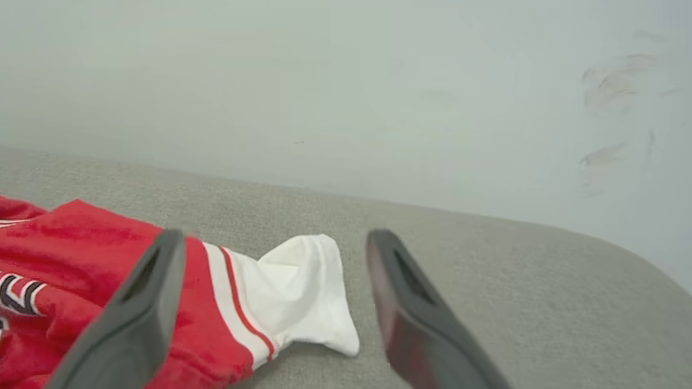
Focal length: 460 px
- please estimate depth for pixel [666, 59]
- 575 mm
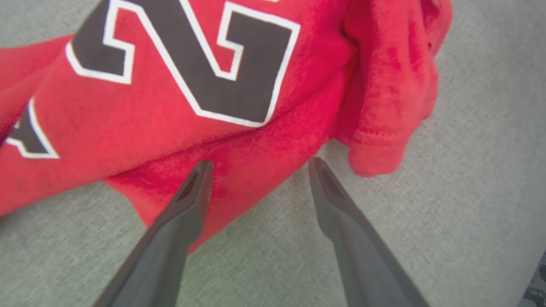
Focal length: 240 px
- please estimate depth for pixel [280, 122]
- 121 mm
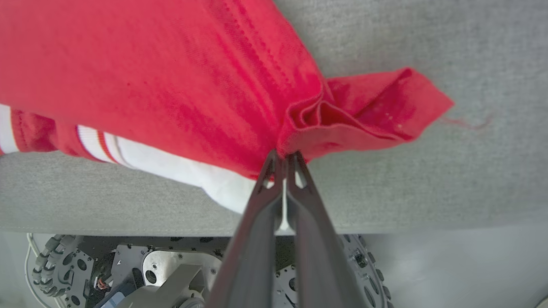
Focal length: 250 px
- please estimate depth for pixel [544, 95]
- 94 mm
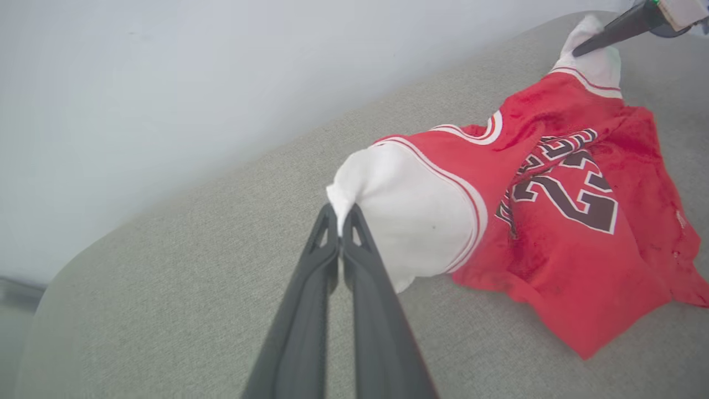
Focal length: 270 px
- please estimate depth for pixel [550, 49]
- 429 mm
